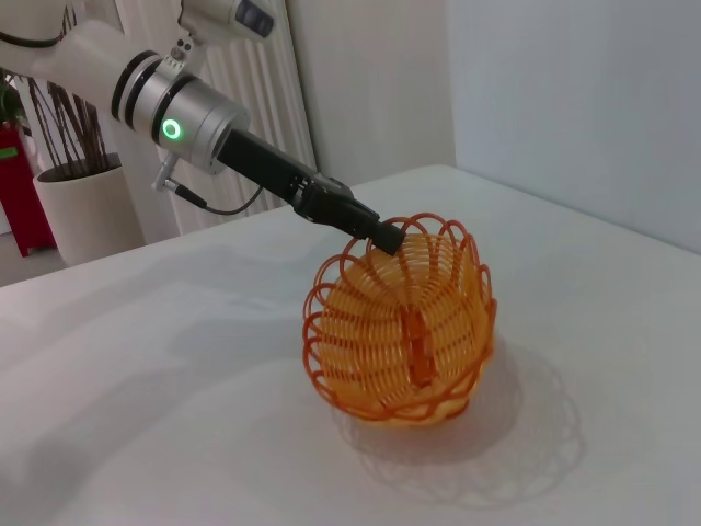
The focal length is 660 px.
What's the distance from my viewpoint to the point at (x=85, y=456), in centimetres? Round it. Just the number.
Answer:
44
i need the depth for the point at (x=336, y=158)
Measure in centimetres. Round it. Just the number.
Answer:
194
I want to know how far the point at (x=451, y=46) is from the camera. Measure in centimetres. Round it. Just the number.
Answer:
81
Camera distance of the point at (x=558, y=82), in centimetres? Round it. Just the number.
Answer:
65
How far from the camera would you say the point at (x=317, y=487) is, in centimetres? Round it. Just the number.
Answer:
37
Estimate how far from the lens the point at (x=481, y=132) is. Measure in centimetres. Round it. Just the number.
Answer:
80
